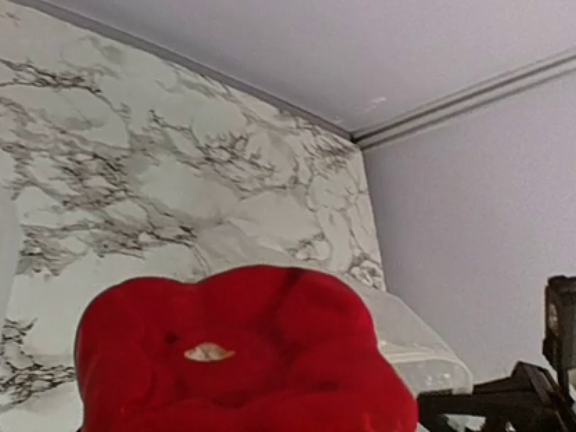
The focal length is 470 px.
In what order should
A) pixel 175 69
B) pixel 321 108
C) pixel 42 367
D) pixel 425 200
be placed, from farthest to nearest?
1. pixel 425 200
2. pixel 321 108
3. pixel 175 69
4. pixel 42 367

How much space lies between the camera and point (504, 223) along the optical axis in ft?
2.36

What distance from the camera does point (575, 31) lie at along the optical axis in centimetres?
53.0

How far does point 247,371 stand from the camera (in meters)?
0.08

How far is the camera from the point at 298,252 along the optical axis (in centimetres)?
56.3

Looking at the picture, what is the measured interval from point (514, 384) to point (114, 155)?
1.189 ft

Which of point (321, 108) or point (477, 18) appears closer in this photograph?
point (477, 18)

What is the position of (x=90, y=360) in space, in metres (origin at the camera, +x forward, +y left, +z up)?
(0.080, 0.037, -0.028)

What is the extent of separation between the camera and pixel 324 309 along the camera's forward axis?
91 mm

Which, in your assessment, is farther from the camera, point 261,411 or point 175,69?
point 175,69

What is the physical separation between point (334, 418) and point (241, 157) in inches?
18.27

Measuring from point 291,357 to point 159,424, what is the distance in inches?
1.03

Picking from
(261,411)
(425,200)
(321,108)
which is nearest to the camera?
(261,411)

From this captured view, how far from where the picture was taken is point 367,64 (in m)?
0.59

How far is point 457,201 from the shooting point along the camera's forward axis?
0.78 metres

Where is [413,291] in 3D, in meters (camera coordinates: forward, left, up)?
(0.796, -0.221, -0.132)

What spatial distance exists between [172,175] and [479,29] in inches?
16.26

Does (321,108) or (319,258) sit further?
(321,108)

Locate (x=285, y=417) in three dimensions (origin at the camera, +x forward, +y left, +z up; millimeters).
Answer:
(70, 0, -32)

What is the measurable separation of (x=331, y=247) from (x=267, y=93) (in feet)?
0.72

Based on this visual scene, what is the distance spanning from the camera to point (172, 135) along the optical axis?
444 millimetres

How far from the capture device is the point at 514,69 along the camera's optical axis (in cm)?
62.5

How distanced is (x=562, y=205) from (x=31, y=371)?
737mm
